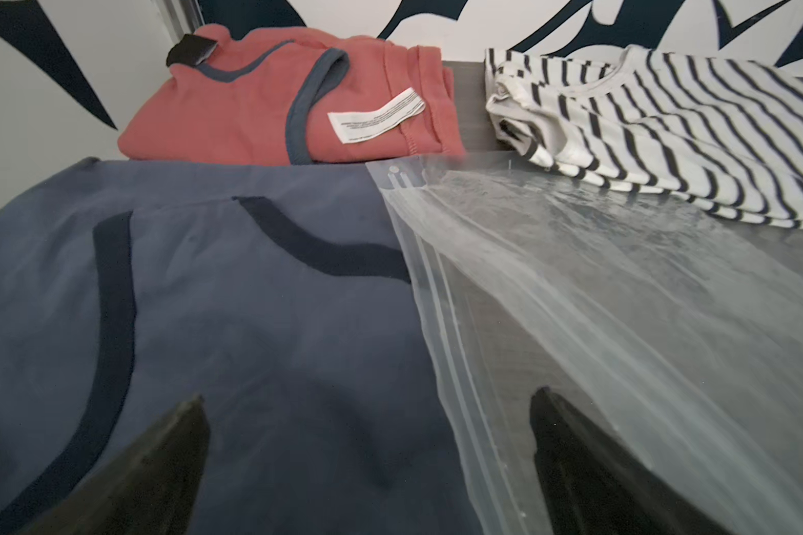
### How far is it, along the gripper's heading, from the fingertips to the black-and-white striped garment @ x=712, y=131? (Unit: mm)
Roughly 213 millimeters

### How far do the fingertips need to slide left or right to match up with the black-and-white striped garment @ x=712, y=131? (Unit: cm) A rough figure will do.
28 centimeters right

